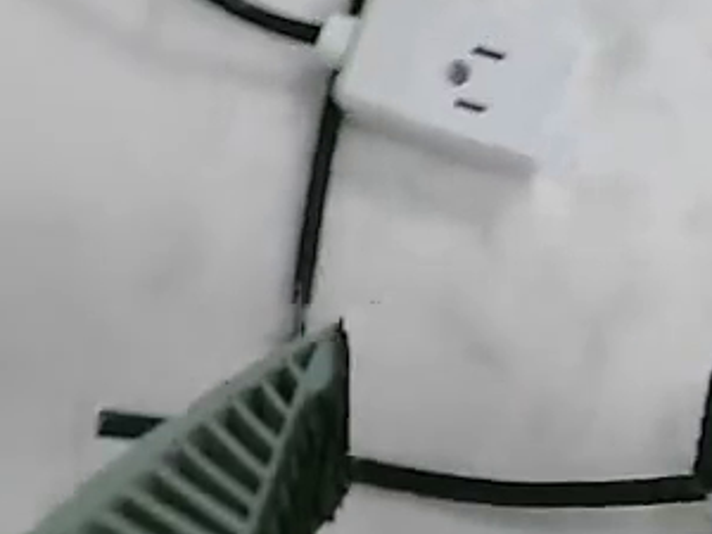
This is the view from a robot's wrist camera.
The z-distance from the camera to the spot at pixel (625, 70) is 22.0 centimetres.
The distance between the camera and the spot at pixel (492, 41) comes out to 21.6 centimetres.
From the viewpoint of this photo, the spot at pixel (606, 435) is 22.0 centimetres away.
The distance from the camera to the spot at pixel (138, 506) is 9.8 centimetres.
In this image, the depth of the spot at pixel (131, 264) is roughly 22.6 centimetres.
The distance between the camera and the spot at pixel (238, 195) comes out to 22.5 centimetres.
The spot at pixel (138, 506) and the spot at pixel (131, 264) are 13.3 centimetres apart.
